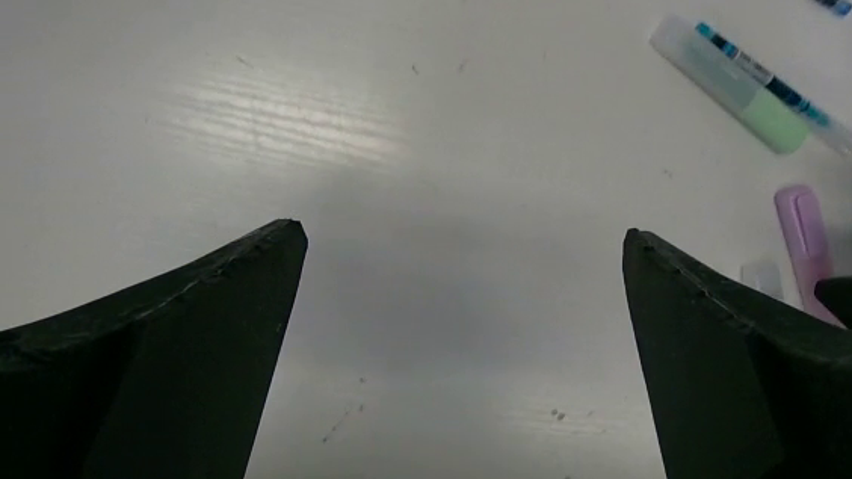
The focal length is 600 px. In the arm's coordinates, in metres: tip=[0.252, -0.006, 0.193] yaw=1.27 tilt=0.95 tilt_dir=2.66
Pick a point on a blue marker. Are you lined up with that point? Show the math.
Blue marker: at (834, 135)
Going straight down, the gripper lands at: (389, 215)
Gap right in the image ≈ 0.296 m
Gap up in the image ≈ 0.055 m
Image right, in the arm's axes = (cos(yaw), sin(yaw)) = (cos(1.27), sin(1.27)) = (0.296, 0.955)
Image up, in the arm's axes = (-sin(yaw), cos(yaw)) = (-0.955, 0.296)
Move = gap right × image right + gap up × image up = 0.296 × (0.296, 0.955) + 0.055 × (-0.955, 0.296) = (0.035, 0.299) m
New position = tip + move = (0.252, -0.006) + (0.035, 0.299) = (0.287, 0.293) m
Length of the move = √(0.035² + 0.299²) = 0.301 m
Lined up (within 0.02 m)? 0.301 ≥ 0.02, so no
